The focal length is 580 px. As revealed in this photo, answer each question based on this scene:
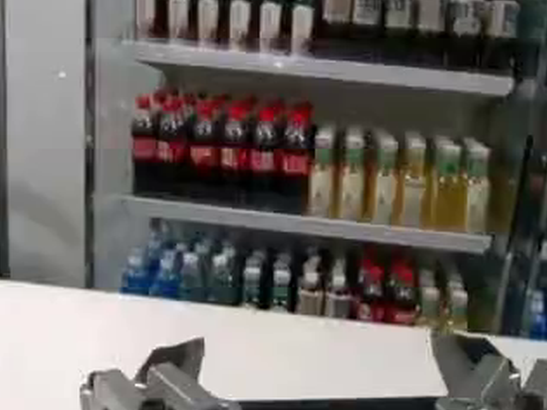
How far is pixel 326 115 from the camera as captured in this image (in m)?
1.669

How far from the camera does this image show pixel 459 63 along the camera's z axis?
1.306 m

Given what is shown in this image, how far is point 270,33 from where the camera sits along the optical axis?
1324 millimetres

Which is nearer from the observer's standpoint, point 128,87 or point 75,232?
point 128,87

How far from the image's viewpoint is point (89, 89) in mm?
1264

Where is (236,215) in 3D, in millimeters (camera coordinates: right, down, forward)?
(-85, 25, 1355)

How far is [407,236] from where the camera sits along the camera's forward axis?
1308 millimetres

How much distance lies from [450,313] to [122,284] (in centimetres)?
83.0

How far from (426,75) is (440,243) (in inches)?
14.98

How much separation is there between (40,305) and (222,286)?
2.680ft

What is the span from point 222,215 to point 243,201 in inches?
2.67

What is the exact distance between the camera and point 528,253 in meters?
1.211

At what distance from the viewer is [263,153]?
1355mm

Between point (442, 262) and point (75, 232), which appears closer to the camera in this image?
point (442, 262)

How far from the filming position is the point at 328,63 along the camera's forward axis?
1280 mm

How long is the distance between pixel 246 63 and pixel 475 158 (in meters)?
0.564

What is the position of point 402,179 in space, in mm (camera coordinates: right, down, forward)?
(302, -60, 1329)

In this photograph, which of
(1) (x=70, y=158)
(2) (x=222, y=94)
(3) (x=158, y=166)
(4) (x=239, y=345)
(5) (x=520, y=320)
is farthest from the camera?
(1) (x=70, y=158)

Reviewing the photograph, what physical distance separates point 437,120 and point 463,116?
0.241ft

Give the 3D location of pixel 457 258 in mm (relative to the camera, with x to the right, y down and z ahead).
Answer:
(501, 145, 1523)

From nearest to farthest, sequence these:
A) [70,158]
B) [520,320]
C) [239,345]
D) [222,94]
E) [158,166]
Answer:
1. [239,345]
2. [520,320]
3. [158,166]
4. [222,94]
5. [70,158]

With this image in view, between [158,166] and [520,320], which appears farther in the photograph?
[158,166]

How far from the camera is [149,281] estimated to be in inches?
56.79
